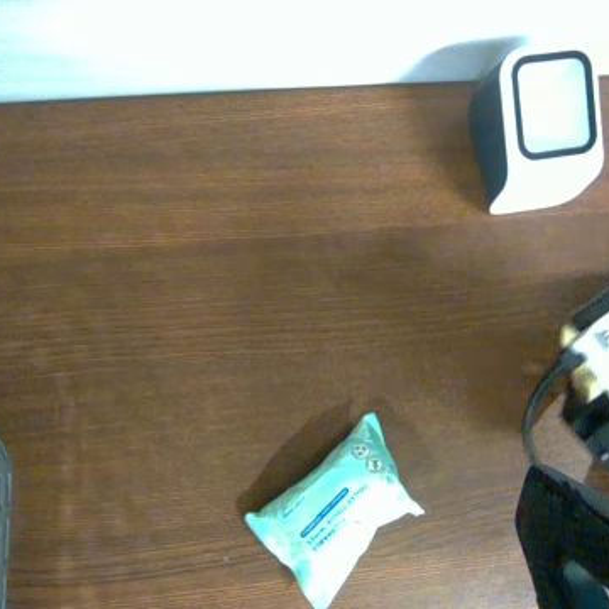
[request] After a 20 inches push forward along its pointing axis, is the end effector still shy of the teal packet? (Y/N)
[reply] N.
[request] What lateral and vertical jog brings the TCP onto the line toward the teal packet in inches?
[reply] The lateral and vertical move bringing the gripper in line with the teal packet is 1.9 inches to the right and 10.2 inches down.
